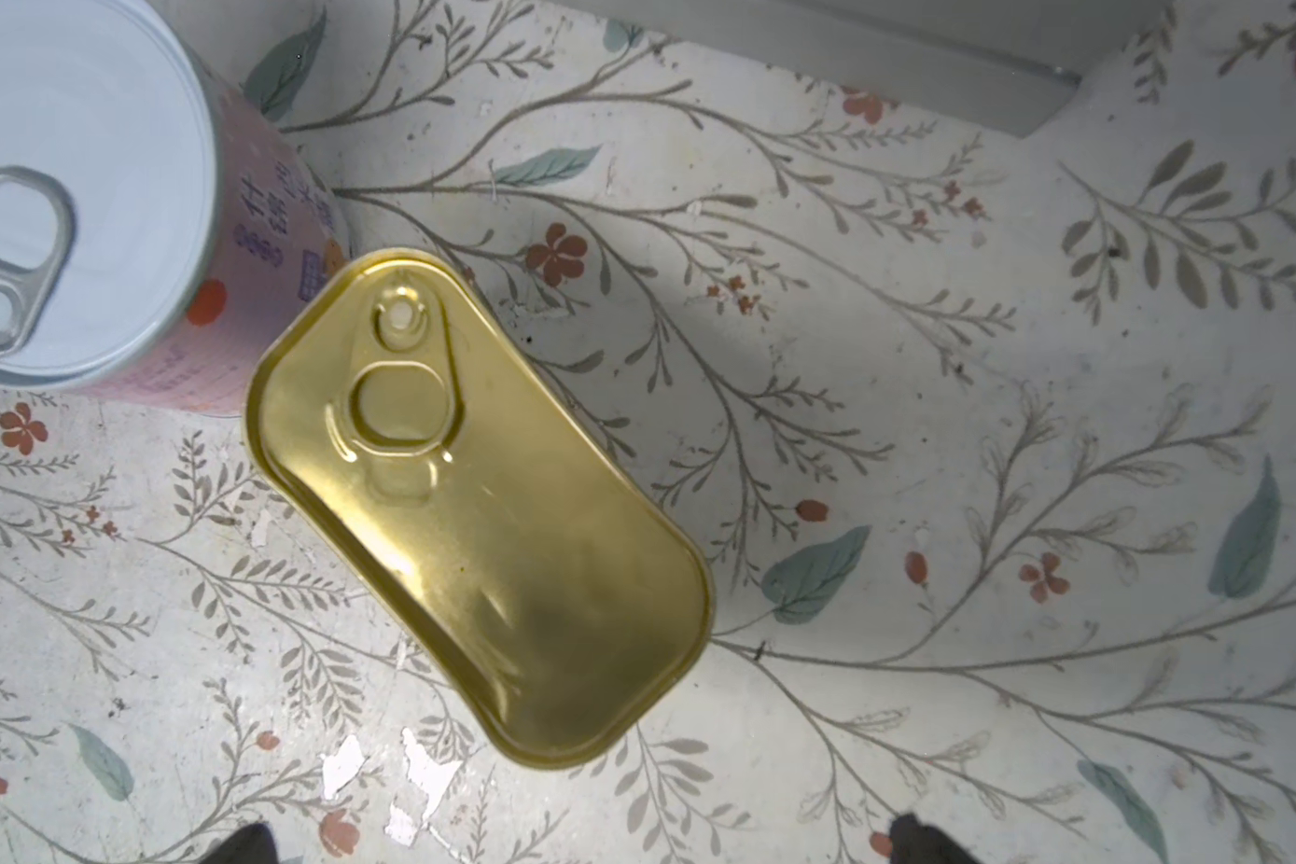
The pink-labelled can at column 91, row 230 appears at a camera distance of 12 centimetres.
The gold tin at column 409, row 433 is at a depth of 13 centimetres.
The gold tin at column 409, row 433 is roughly 5 centimetres across.
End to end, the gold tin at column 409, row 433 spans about 10 centimetres.
